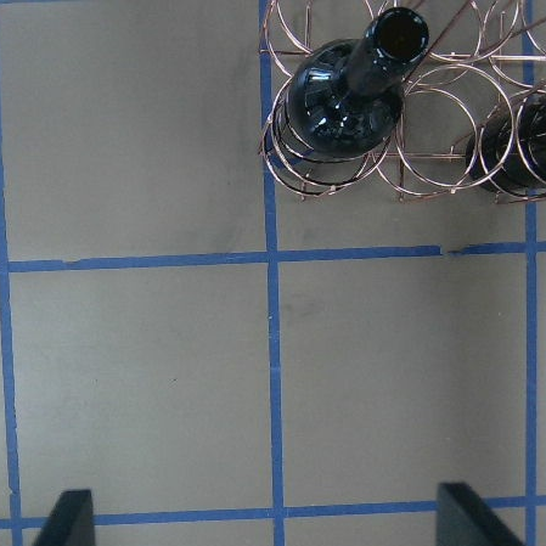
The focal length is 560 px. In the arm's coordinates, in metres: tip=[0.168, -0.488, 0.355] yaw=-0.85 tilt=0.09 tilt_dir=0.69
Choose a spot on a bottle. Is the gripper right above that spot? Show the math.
Bottle: pixel (344, 96)
Spot straight below the gripper: (233, 354)
Error right in the picture ~ 0.062 m
Error up in the picture ~ 0.168 m
Picture right, in the arm's axes = (cos(yaw), sin(yaw)) = (cos(-0.85), sin(-0.85)) = (0.660, -0.751)
Picture up, in the arm's axes = (-sin(yaw), cos(yaw)) = (0.751, 0.660)
Move = error right * picture right + error up * picture up = 0.062 * (0.660, -0.751) + 0.168 * (0.751, 0.660) = (0.167, 0.064) m
New position = tip + move = (0.168, -0.488) + (0.167, 0.064) = (0.335, -0.424) m
Distance to move = sqrt(0.167**2 + 0.064**2) = 0.179 m
Lined up (within 0.02 m)? 0.179 >= 0.02, so no
